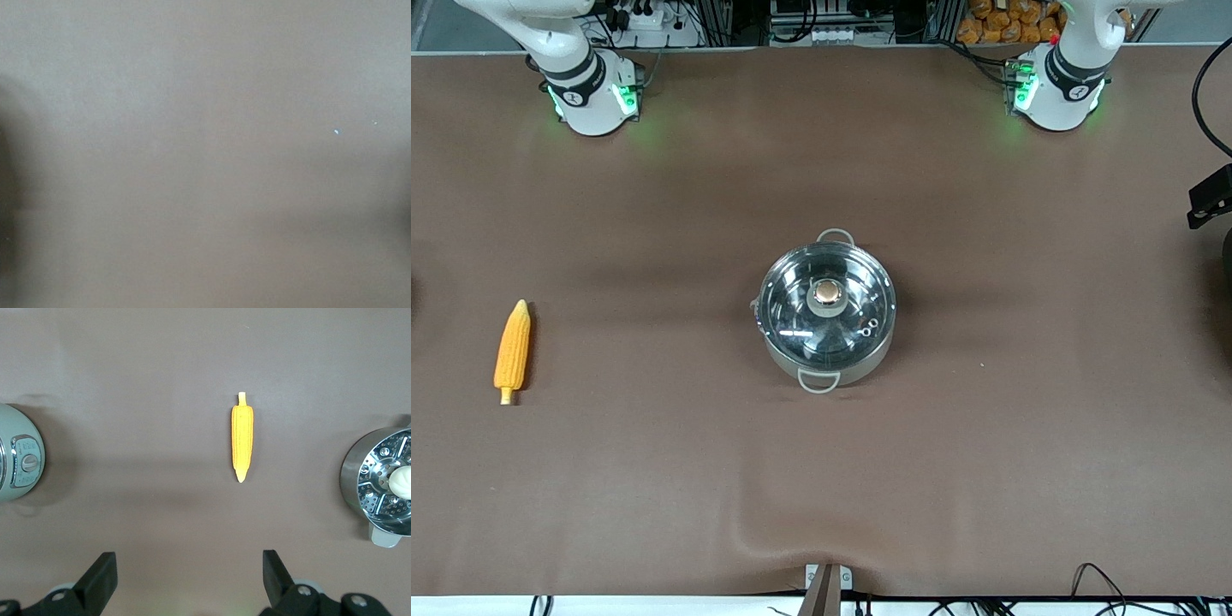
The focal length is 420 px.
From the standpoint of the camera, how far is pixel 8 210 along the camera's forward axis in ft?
2.025

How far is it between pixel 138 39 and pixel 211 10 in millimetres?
107

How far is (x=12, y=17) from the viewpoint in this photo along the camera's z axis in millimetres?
591

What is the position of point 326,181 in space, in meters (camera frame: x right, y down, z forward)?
(0.176, 0.039, 0.601)

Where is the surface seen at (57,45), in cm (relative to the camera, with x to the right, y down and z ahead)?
(-20.6, -14.9, 59.3)

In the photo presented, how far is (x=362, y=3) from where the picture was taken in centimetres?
57.8

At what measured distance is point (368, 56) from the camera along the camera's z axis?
584mm

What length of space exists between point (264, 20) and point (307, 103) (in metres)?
0.127

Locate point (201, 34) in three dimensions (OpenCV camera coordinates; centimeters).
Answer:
(-0.6, -16.2, 58.7)

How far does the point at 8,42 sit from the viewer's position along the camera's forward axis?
23.39 inches

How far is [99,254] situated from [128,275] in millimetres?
54

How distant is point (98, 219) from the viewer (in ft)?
2.019

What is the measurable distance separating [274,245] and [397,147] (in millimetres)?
227

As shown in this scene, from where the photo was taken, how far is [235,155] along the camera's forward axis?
600 millimetres

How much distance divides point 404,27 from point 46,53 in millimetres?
494

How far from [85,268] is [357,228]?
415mm

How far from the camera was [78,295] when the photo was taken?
627 millimetres

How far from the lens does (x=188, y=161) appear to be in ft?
1.976
